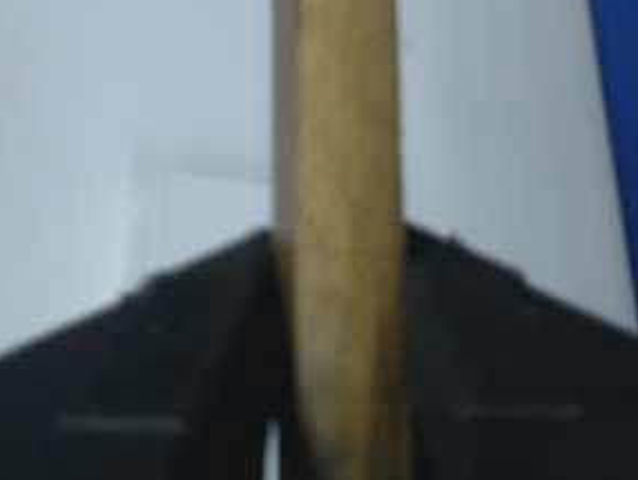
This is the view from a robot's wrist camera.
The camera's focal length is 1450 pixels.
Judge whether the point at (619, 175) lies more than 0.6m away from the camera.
no
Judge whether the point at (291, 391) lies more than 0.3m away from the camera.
no
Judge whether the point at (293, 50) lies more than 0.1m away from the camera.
yes
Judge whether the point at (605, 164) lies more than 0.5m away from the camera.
no
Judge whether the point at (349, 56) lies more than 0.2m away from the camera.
no
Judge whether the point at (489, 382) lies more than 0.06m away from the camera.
yes
